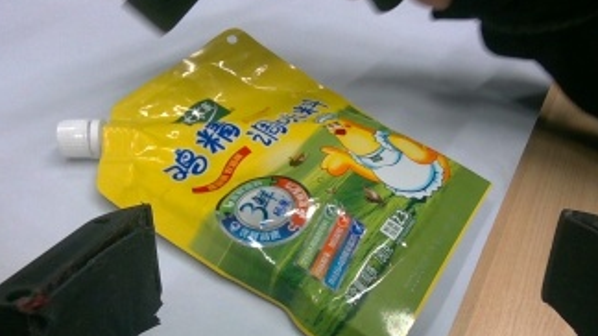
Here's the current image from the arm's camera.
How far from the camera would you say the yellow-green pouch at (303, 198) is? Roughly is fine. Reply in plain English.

It's roughly 7 inches from the lens.

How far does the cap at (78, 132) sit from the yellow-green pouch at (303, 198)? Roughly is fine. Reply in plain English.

approx 5 inches

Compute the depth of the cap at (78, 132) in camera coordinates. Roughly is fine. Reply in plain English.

About 8 inches.

